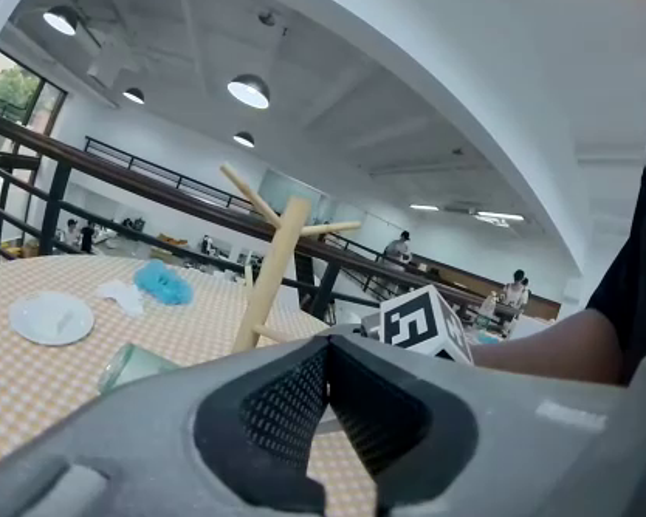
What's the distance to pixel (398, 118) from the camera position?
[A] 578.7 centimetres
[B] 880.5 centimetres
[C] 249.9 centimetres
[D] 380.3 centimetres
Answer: D
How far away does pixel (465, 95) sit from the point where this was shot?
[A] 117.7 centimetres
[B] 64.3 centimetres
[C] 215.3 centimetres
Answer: A
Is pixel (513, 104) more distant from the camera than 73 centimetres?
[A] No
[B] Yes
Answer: B
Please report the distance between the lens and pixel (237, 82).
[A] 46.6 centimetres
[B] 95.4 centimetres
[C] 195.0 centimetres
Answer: C
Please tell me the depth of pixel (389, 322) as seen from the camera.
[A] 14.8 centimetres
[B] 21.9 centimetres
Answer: B
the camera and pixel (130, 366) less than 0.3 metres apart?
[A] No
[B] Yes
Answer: B
